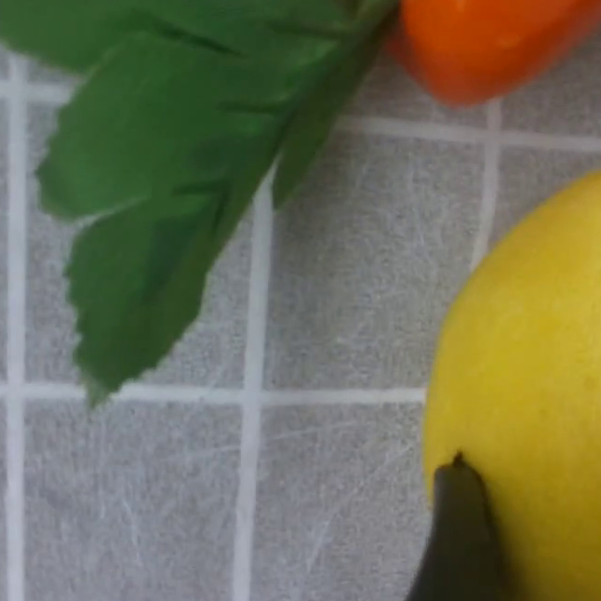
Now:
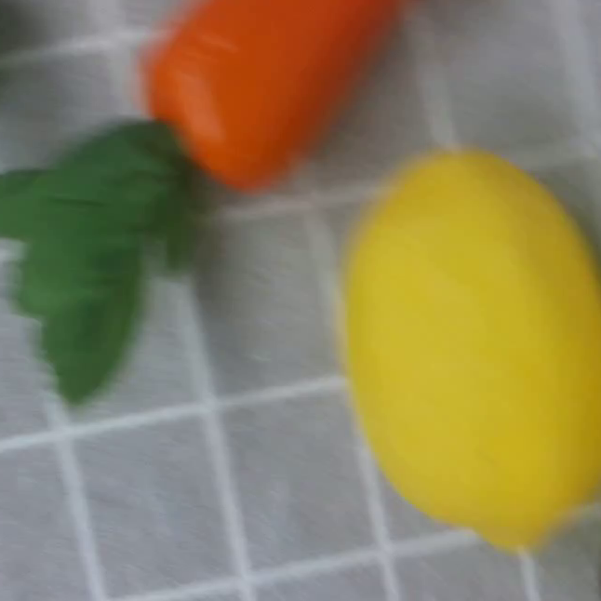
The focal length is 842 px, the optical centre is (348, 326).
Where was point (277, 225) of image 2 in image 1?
[428, 156]
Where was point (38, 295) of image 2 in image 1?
[88, 186]
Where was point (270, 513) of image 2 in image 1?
[300, 566]
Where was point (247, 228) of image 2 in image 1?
[386, 150]
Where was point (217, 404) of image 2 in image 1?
[265, 396]
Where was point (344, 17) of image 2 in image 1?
out of view
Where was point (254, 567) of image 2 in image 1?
out of view
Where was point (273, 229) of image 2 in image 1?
[421, 160]
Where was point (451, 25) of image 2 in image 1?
out of view
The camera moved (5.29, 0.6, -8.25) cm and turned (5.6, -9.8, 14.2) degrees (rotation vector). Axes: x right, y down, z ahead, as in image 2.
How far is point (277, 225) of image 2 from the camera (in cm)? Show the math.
Match in image 1: (428, 156)
Lens distortion: small
Corrected for the turn = (428, 156) rotated by (-5.6, 9.8, -14.2) degrees = (538, 204)
Disparity in x = 538 - 277 = 261 px
Pixels from centre = 538 - 348 = 190 px
Depth = (focal length × move right - pixels from centre × move ahead) / disparity = (842 × 5.29 - 190 × (-8.25)) / 261 = (4454.18 - (-1567.5)) / 261 = 6021.68 / 261 = 23.1 cm
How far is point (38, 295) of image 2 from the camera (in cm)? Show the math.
Match in image 1: (88, 186)
Lens distortion: small
Corrected for the turn = (88, 186) rotated by (-5.6, 9.8, -14.2) degrees = (224, 320)
Disparity in x = 224 - 38 = 186 px
Pixels from centre = 224 - 348 = -124 px
Depth = (focal length × move right - pixels from centre × move ahead) / disparity = (842 × 5.29 - (-124) × (-8.25)) / 186 = (4454.18 - 1023) / 186 = 3431.18 / 186 = 18.4 cm
